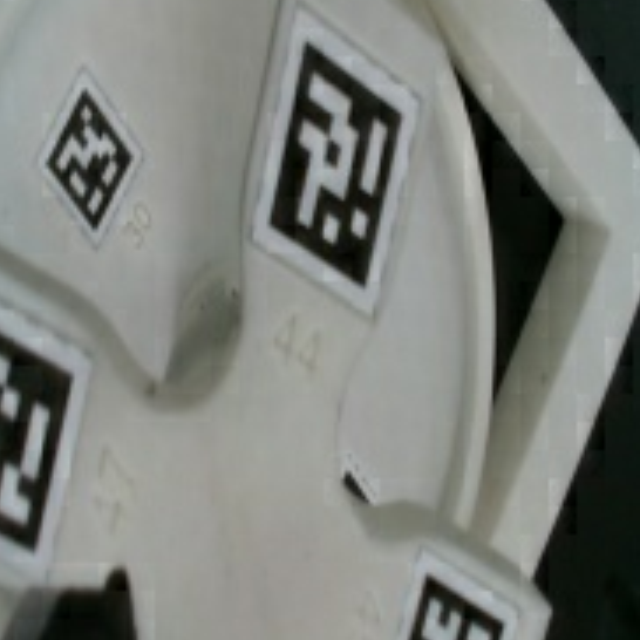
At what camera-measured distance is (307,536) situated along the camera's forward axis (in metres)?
0.107

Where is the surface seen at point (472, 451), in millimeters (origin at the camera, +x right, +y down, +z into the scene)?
(61, 30, 222)

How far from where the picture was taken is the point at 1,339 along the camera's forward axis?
3.70 inches

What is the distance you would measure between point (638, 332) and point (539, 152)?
77 millimetres

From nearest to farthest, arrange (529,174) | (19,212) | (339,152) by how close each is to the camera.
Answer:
(339,152) → (19,212) → (529,174)

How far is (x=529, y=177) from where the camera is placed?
22.8cm

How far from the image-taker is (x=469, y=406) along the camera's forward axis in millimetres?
224

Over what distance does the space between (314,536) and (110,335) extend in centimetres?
4.4

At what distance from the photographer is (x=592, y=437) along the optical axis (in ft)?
0.809

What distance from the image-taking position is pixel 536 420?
0.212 m

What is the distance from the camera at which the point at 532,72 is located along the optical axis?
0.198 meters

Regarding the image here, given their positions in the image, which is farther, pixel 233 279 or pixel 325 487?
pixel 233 279

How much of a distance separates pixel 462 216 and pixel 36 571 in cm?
16.3

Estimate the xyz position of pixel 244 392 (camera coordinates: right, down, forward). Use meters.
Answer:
(-0.014, 0.007, 0.103)

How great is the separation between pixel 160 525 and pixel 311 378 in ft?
0.103

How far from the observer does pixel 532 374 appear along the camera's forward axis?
0.221 metres

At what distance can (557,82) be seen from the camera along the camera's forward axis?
200 mm

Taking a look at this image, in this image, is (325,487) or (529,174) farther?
(529,174)

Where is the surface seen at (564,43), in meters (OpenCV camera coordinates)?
(0.087, -0.055, 0.198)

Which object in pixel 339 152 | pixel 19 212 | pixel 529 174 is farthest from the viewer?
pixel 529 174

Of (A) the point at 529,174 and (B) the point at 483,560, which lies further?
(A) the point at 529,174

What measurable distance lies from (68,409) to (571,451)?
0.183 meters

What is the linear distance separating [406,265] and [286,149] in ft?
0.422
